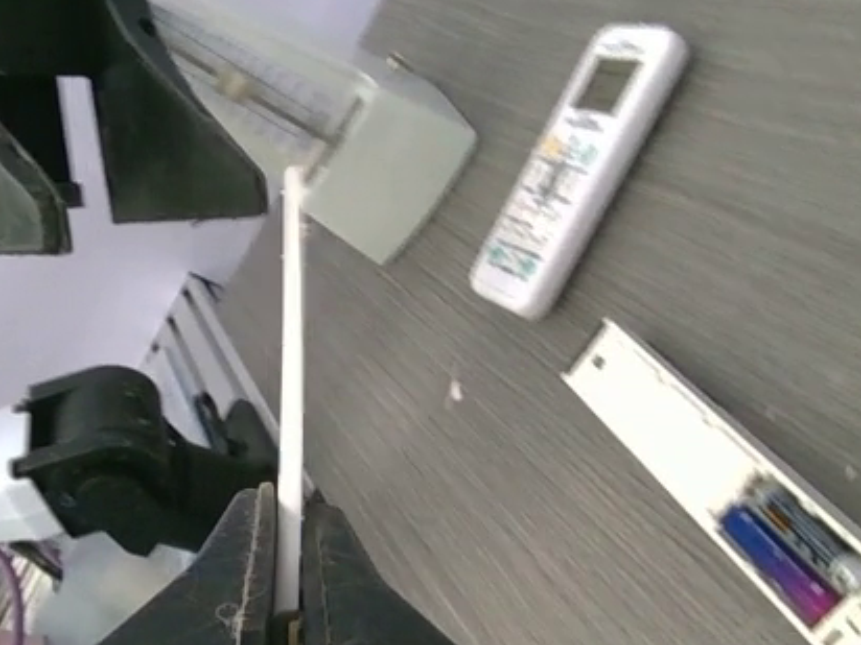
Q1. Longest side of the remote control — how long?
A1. 131 mm.

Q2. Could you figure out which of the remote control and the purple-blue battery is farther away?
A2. The remote control.

